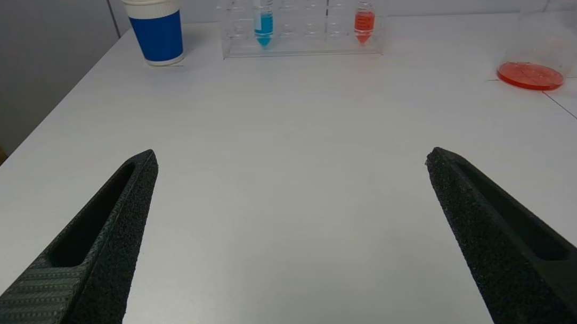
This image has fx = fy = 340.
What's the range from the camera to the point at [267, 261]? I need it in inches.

About 10.0 inches.

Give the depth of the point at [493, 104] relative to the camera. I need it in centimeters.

About 42.3 centimeters.

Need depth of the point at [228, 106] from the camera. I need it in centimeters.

About 41.9 centimeters.

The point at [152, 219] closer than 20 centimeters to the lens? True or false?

False.

